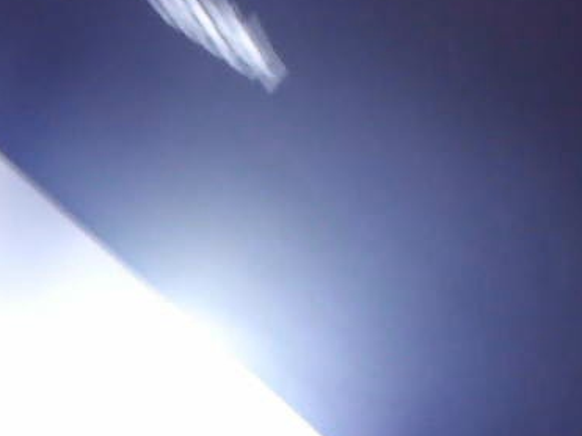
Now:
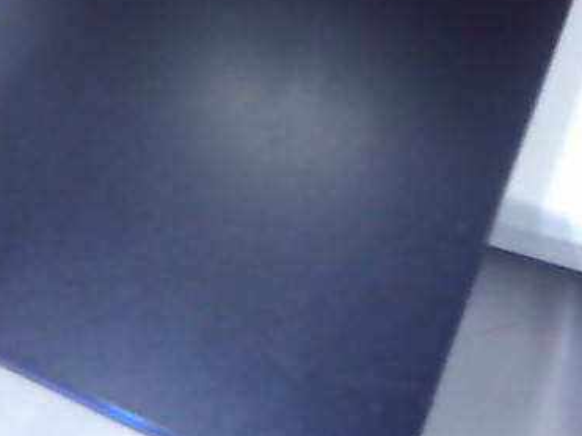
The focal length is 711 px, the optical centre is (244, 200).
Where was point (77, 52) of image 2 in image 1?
[484, 287]
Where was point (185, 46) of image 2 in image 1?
[571, 310]
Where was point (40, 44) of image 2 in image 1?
[454, 269]
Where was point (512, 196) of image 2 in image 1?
out of view
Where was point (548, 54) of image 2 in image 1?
out of view
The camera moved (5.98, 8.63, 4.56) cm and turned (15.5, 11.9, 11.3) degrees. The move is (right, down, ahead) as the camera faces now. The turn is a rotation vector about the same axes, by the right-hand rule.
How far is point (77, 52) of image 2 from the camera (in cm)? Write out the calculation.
Same point in image 1: (484, 287)
Lens distortion: small
Corrected for the turn = (484, 287) rotated by (-15.5, -11.9, -11.3) degrees = (370, 447)
Shift in y = 447 - 52 = 395 px
Pixels from centre = 447 - 200 = 247 px
Depth = (focal length * move down - pixels from centre * move ahead) / shift = (711 * 8.63 - 247 * 4.56) / 395 = (6135.93 - 1126.32) / 395 = 5009.61 / 395 = 12.7 cm
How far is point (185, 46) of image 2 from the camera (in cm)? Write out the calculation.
Same point in image 1: (571, 310)
Lens distortion: small
Corrected for the turn = (571, 310) rotated by (-15.5, -11.9, -11.3) degrees = (455, 449)
Shift in y = 449 - 46 = 403 px
Pixels from centre = 449 - 200 = 249 px
Depth = (focal length * move down - pixels from centre * move ahead) / shift = (711 * 8.63 - 249 * 4.56) / 403 = (6135.93 - 1135.44) / 403 = 5000.49 / 403 = 12.4 cm
